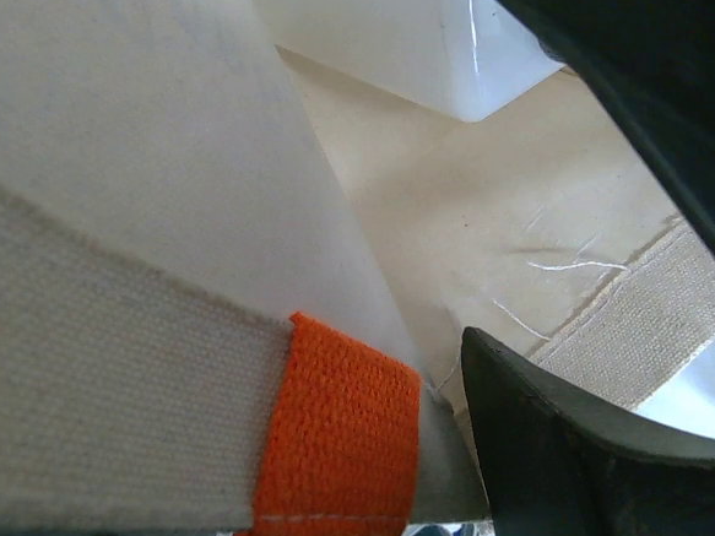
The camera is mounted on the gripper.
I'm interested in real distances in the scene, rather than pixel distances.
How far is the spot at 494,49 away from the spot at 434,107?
Straight line: 0.9 inches.
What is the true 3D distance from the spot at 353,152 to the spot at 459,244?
It comes to 2.6 inches.
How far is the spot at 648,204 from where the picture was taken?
It's roughly 6.2 inches from the lens.
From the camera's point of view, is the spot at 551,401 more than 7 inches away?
No.
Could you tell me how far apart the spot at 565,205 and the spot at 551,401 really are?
Just about 4.0 inches.
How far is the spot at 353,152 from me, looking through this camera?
The depth is 8.3 inches.
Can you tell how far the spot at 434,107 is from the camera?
Looks like 5.0 inches.
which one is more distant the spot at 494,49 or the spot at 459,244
My answer is the spot at 459,244.
